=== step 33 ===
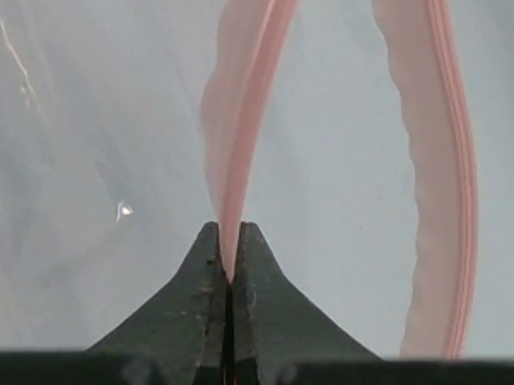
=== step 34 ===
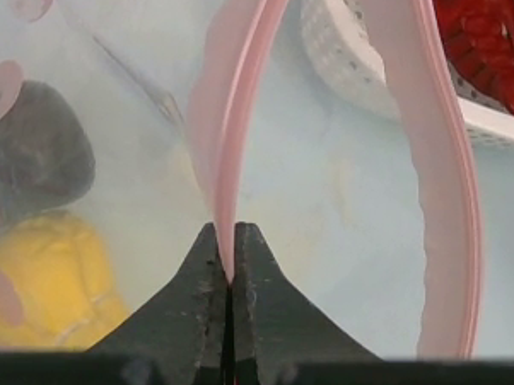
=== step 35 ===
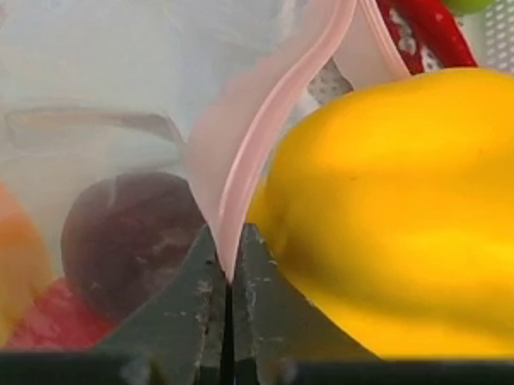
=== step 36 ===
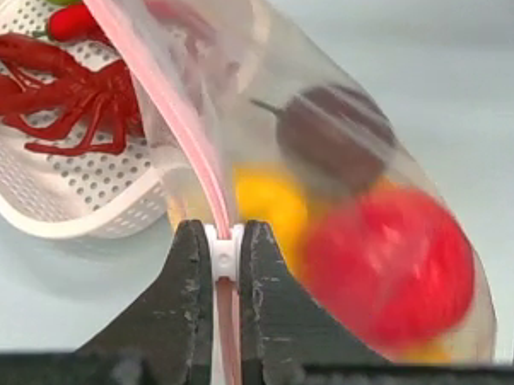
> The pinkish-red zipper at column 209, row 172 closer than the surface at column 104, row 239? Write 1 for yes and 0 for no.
1
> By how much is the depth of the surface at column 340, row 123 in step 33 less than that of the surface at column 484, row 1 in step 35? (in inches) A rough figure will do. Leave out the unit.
9
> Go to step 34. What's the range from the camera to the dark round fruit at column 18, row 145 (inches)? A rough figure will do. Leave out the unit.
12
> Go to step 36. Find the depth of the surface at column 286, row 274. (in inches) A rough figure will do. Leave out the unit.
4
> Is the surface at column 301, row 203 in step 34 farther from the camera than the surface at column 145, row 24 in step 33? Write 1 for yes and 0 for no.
1
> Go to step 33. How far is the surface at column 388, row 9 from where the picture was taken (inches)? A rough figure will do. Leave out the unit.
13
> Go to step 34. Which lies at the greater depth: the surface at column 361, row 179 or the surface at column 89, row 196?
surface at column 361, row 179
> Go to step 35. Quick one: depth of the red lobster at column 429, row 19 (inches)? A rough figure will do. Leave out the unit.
21
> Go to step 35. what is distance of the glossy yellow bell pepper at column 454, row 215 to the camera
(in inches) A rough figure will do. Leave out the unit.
5
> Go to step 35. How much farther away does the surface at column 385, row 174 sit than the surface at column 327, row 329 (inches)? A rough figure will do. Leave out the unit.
2
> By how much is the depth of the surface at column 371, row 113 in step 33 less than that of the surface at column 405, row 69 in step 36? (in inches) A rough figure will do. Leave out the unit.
6
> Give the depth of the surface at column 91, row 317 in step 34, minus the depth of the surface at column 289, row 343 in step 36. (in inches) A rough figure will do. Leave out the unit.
8
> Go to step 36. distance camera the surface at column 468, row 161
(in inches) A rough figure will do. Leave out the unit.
18
